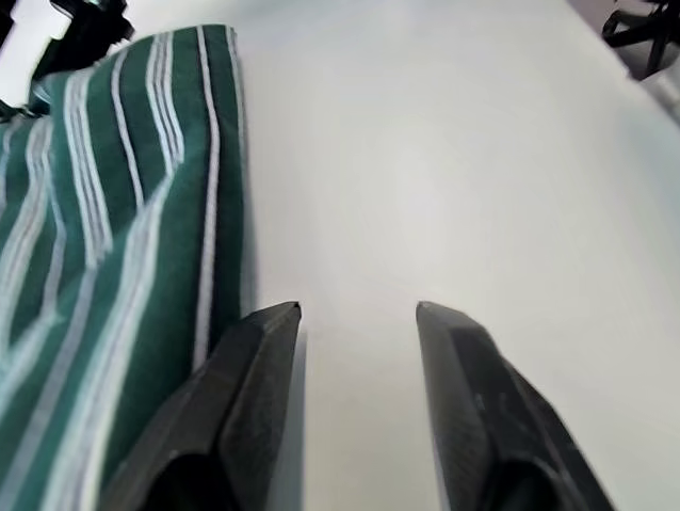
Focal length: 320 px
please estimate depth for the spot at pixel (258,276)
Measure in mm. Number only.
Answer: 121
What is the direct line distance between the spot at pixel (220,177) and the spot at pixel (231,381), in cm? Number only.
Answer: 10.5
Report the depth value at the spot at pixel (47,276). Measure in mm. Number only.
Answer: 134
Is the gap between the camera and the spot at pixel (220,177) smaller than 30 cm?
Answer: yep
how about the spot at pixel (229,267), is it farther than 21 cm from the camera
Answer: nope
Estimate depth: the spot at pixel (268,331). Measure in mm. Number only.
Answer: 74
